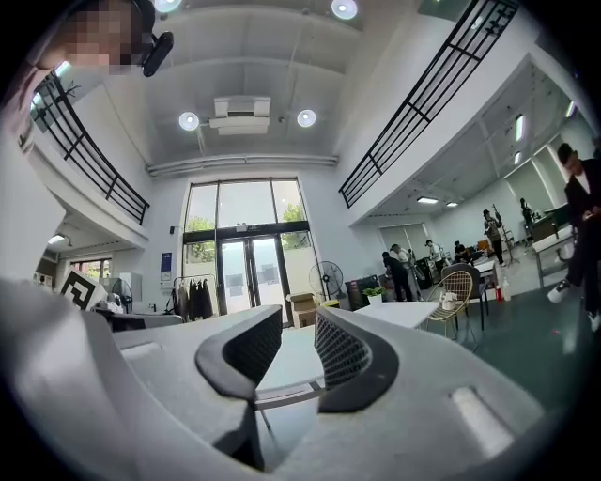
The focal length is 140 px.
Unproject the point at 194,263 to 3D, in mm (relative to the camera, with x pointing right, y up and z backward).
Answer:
(-2556, -655, -3071)

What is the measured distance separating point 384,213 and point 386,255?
1.65 m

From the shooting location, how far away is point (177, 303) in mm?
2267

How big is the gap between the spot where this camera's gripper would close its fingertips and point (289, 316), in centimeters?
355.2

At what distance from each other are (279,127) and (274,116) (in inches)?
15.88

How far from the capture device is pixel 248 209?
3930 millimetres

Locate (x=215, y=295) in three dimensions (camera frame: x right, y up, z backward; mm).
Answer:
(-1882, -1339, -2875)

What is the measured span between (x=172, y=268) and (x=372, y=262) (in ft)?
17.02

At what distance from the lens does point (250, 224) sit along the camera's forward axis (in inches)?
148.64

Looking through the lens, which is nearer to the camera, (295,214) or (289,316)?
(289,316)

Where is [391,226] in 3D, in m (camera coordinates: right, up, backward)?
(3.354, 0.373, -4.549)

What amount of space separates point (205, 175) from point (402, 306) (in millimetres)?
5106

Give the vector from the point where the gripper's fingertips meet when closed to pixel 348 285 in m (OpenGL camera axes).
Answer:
(1.183, -1.042, -2.949)

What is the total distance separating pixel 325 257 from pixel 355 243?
1.05 metres

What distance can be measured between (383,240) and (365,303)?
252.6 cm

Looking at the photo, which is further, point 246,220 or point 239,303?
point 246,220

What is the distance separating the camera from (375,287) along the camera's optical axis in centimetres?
280.1

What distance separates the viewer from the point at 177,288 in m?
2.43

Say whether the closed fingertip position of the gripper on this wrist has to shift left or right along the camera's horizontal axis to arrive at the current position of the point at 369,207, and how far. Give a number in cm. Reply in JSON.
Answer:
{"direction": "right", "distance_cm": 174.3}

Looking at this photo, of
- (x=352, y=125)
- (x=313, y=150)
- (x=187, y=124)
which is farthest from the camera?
(x=313, y=150)

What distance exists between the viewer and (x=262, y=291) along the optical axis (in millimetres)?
3241

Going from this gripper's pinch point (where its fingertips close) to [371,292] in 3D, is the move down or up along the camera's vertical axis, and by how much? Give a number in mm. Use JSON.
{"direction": "down", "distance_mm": 368}

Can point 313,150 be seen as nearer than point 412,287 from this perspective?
No

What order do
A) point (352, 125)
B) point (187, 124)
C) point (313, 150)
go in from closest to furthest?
point (187, 124) → point (352, 125) → point (313, 150)

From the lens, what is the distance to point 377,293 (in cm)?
95.5

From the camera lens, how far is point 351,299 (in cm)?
297.9

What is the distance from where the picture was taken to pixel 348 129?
139.17 inches
